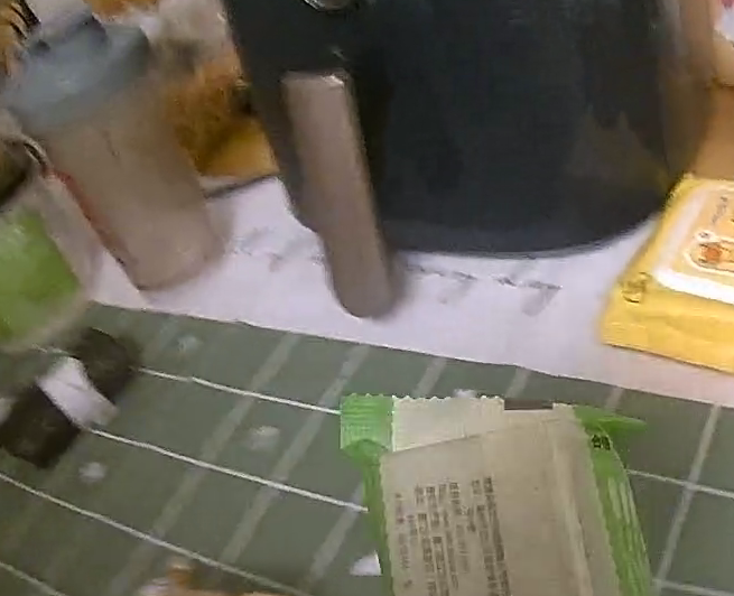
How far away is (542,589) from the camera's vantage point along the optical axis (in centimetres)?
11.9

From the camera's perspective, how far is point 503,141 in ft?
1.38

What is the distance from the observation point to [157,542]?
0.40m

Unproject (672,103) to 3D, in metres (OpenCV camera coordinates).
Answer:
(0.166, -0.114, 0.442)

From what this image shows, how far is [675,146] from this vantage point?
1.493ft

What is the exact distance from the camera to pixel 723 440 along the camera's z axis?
0.34m

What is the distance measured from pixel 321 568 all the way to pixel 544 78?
0.827 feet

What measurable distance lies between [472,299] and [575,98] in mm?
127

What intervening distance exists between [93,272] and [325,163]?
0.29 metres

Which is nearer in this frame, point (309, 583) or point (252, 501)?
point (309, 583)

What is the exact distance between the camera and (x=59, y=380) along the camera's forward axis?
474 mm

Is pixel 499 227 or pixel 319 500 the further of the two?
pixel 499 227

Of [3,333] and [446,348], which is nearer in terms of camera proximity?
[446,348]

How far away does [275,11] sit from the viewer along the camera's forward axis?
0.42 meters

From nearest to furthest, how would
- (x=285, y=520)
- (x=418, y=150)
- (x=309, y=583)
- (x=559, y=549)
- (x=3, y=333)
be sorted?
(x=559, y=549), (x=309, y=583), (x=285, y=520), (x=418, y=150), (x=3, y=333)

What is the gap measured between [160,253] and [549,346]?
0.26 m

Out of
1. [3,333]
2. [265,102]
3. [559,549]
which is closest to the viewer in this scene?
[559,549]

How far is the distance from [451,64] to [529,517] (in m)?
0.31

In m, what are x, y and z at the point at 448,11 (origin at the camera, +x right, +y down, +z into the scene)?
(0.034, -0.136, 0.380)

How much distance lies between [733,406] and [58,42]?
16.09 inches

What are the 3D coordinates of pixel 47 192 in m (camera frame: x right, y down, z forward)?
(-0.228, -0.081, 0.566)

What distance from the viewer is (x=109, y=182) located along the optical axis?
49.7 centimetres

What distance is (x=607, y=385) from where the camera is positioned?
0.39 metres
